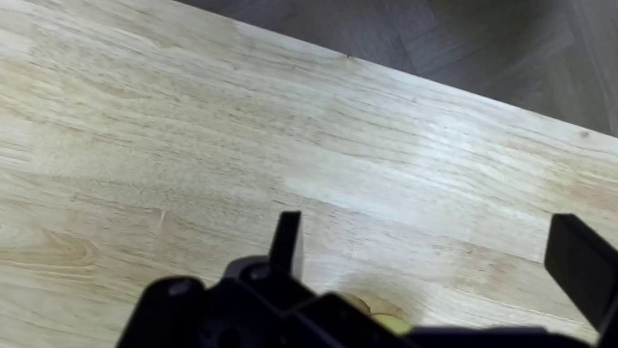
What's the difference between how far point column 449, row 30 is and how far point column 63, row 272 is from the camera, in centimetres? 56.5
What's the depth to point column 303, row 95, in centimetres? 41.3
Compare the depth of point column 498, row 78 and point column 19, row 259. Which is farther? point column 498, row 78
